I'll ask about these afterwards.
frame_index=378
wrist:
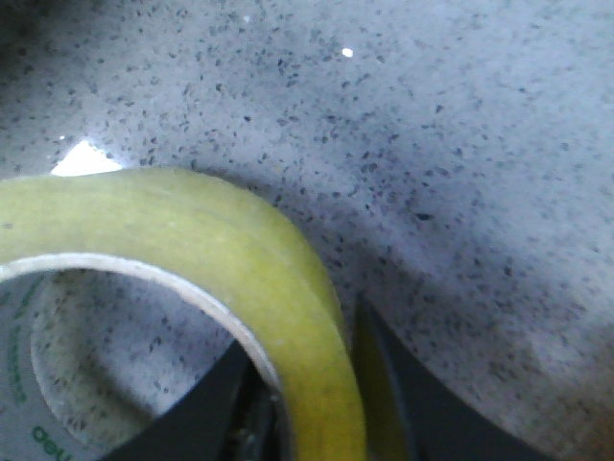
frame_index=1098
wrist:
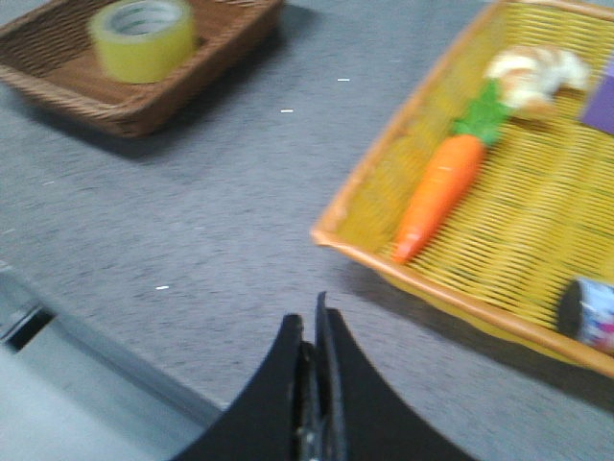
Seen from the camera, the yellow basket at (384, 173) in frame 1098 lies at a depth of 14.8 inches.
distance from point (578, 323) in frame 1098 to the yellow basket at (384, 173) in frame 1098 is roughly 6.6 inches
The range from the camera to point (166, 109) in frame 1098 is 18.8 inches.
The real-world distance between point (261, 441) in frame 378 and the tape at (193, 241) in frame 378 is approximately 1.5 inches.
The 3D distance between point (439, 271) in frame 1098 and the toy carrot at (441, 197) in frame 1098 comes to 2.3 inches.
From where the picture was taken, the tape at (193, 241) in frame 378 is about 3.2 inches away.
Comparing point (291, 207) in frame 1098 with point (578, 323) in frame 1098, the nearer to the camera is point (578, 323) in frame 1098.
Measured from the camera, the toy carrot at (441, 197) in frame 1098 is 14.9 inches away.
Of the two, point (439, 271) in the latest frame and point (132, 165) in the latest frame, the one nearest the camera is point (439, 271) in the latest frame.
